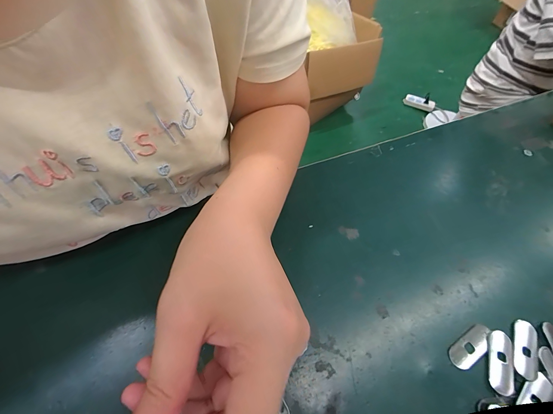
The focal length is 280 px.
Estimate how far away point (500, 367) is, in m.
0.230
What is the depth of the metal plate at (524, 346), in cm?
23.8
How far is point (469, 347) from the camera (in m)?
0.236
